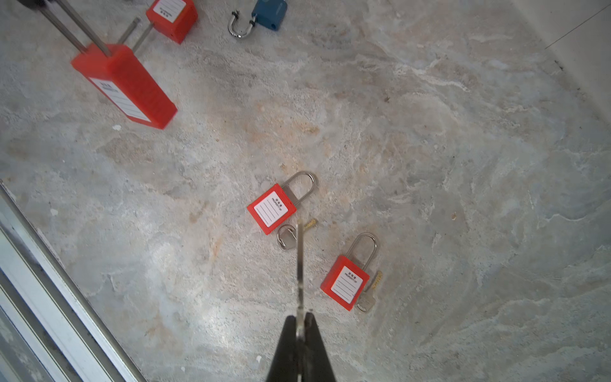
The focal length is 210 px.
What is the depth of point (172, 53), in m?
0.276
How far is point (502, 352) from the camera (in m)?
0.283
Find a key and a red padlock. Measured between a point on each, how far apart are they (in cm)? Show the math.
Key: pixel (366, 303), depth ≈ 26.7 cm
Red padlock: pixel (347, 279), depth ≈ 25.0 cm
Offset in the image plane ≈ 4.3 cm
Depth offset = 26.7 - 25.0 = 1.7 cm
Straight-line distance = sqrt(offset in the image plane^2 + depth offset^2) = sqrt(4.3^2 + 1.7^2) = 4.6 cm
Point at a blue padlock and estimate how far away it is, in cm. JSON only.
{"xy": [270, 21], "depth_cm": 28.5}
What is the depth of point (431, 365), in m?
0.271
